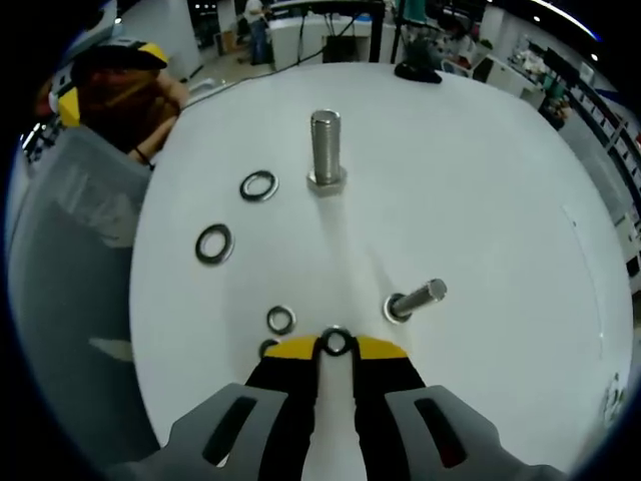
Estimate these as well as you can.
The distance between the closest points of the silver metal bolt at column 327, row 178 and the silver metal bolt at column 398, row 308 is 89 mm.
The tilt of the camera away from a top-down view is 27°.
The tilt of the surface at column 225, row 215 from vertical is 90°.
